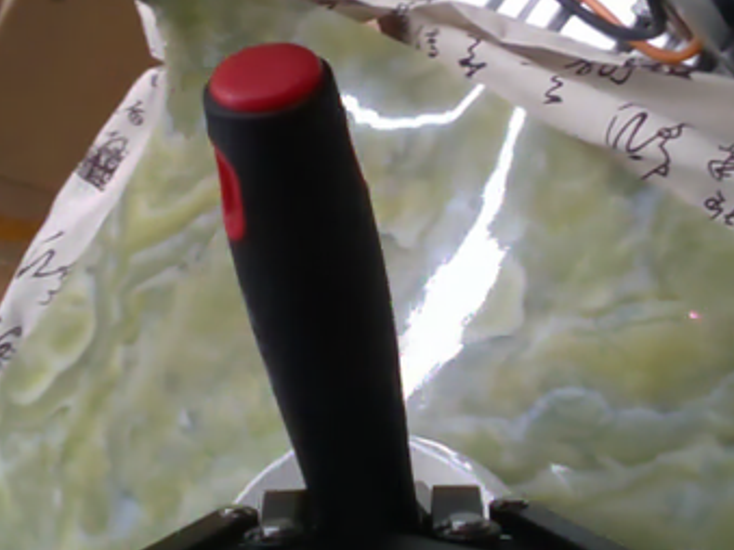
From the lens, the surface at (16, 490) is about 0.647 m away.
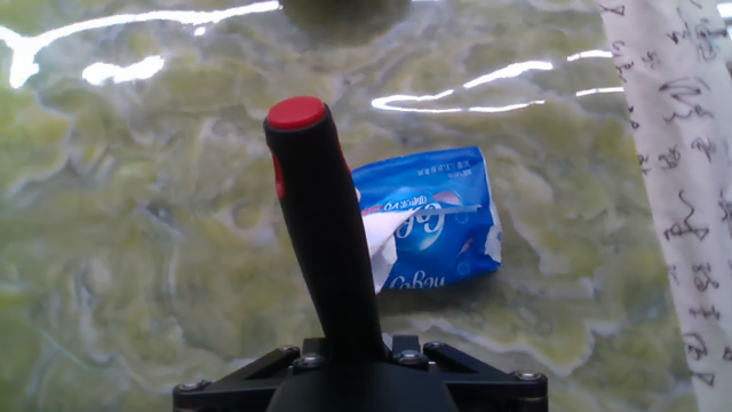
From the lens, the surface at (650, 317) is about 0.399 m away.
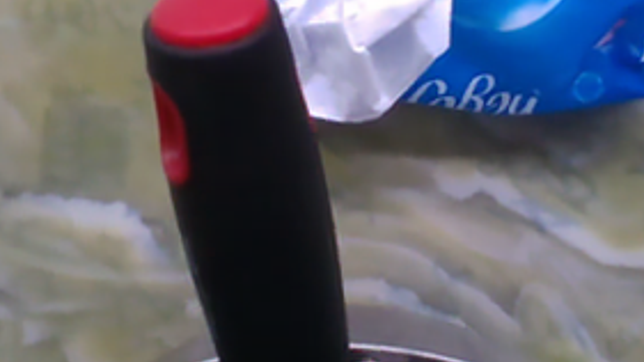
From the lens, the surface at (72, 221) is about 0.385 m away.
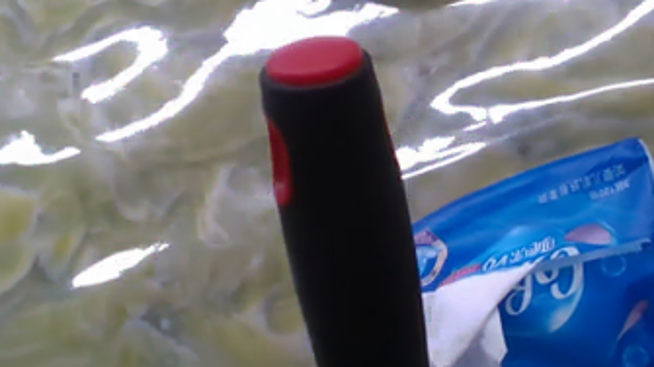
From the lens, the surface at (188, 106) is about 0.564 m away.
